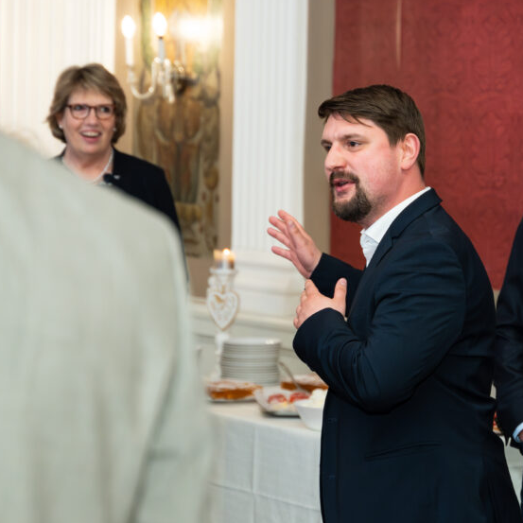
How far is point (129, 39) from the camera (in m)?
5.352
